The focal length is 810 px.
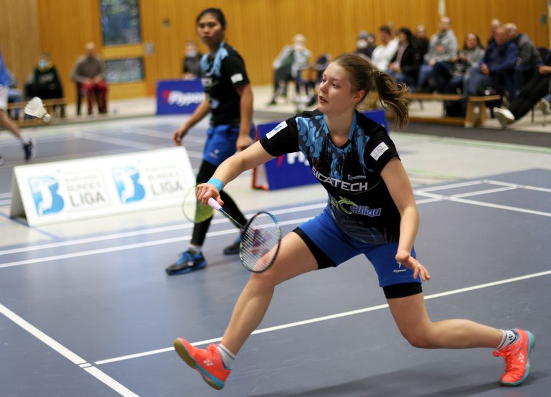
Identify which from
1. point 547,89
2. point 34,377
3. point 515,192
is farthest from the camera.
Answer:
point 547,89

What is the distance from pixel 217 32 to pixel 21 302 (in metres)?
2.44

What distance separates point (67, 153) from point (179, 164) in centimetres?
547

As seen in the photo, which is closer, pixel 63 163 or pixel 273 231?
pixel 273 231

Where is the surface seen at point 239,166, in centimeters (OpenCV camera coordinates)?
(-16, -15, 368)

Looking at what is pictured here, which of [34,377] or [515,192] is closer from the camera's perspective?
[34,377]

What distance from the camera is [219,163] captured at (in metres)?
6.21

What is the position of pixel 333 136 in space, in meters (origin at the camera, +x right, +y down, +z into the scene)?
(0.26, -0.27, 3.58)

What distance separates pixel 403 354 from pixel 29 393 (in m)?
1.86

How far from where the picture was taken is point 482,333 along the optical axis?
3.60 meters

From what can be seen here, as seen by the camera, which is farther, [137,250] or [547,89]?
[547,89]

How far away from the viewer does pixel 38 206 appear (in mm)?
8328

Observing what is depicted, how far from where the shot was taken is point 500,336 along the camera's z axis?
364cm

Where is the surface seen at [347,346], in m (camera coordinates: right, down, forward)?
(0.39, 0.79, 4.32)

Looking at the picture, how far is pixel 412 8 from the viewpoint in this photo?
28.7m

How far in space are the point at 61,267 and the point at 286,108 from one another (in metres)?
14.1

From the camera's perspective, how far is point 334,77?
353 cm

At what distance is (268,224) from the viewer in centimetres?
347

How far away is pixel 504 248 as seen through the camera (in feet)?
20.2

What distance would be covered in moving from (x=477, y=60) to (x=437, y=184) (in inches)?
302

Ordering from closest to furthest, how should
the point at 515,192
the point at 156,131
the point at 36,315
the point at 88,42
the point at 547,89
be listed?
the point at 36,315, the point at 515,192, the point at 547,89, the point at 156,131, the point at 88,42

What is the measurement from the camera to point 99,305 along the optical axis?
5418 mm

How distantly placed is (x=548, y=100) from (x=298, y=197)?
22.5ft
